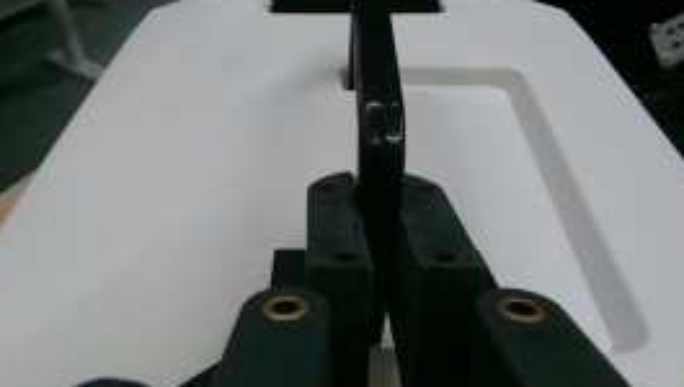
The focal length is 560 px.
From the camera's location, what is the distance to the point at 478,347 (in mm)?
71

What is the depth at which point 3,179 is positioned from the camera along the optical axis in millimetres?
1409

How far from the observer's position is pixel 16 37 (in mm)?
1949

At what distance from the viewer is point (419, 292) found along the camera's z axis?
7.8cm

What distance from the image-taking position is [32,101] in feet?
5.455

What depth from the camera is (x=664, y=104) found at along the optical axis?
0.453 metres

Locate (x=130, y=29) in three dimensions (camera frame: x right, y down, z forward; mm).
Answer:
(-785, -607, 2029)

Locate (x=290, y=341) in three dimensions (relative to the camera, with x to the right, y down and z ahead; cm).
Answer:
(-0.6, 1.7, 6.5)

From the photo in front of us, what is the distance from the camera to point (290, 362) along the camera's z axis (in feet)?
0.204

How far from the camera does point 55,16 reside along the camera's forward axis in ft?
5.381

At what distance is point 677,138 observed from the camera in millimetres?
431

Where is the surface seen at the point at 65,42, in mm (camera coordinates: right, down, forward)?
(-863, -472, 1700)
